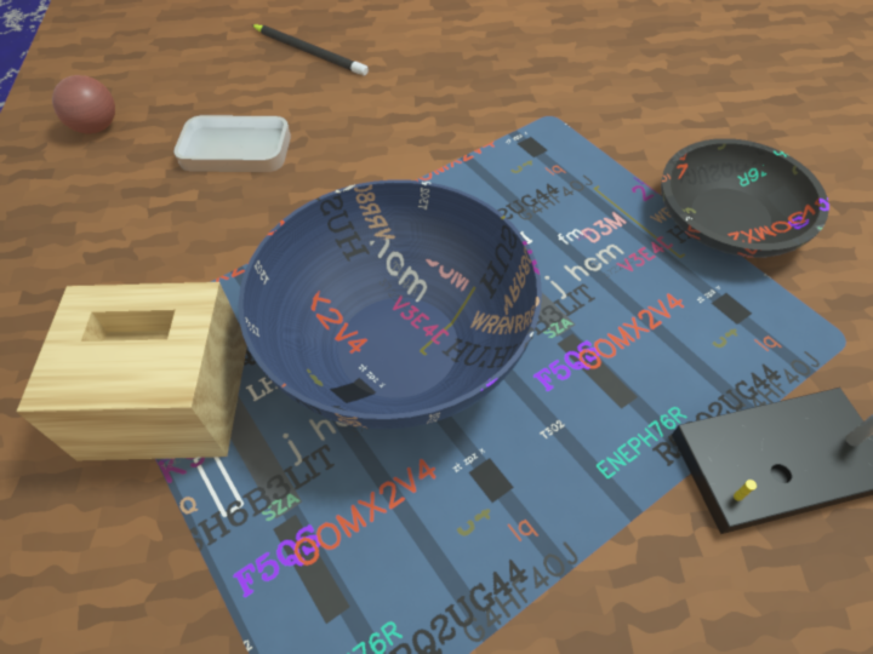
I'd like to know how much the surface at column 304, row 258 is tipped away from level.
59 degrees

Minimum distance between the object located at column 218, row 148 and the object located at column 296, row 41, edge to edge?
8.3 cm

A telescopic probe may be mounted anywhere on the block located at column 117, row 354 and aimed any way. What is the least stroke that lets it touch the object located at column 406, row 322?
1.3 cm

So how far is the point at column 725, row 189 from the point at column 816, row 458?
19.3 cm

